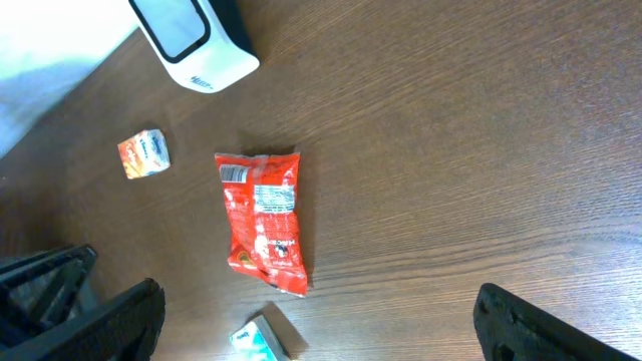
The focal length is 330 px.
How far from the camera would you say the surface at (115, 90) is (mm)? Roughly is fine. Just the number.
497
In terms of distance from the camera, by what margin does the surface at (399, 260) exceed the surface at (105, 309) (mm)? Roughly is fine. Just the number.
261
Roughly how much farther back than the surface at (519, 267) is the surface at (26, 244) (mm)? Roughly is fine. Just the number.
428
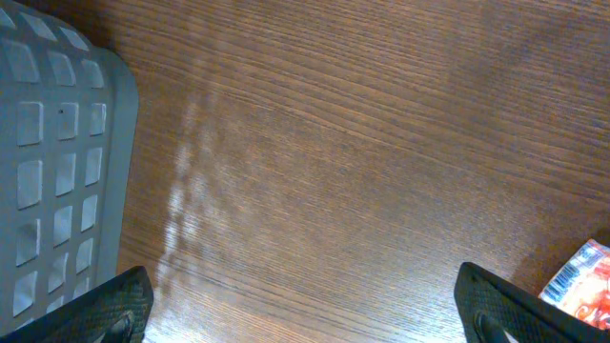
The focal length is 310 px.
How far from the camera would you say the surface at (400, 40) is (mm)? Roughly is fine. Just the number.
206
Roughly how much farther back than the surface at (441, 43) is the surface at (207, 73) (mm)? Roughly is fine. Just the number.
40
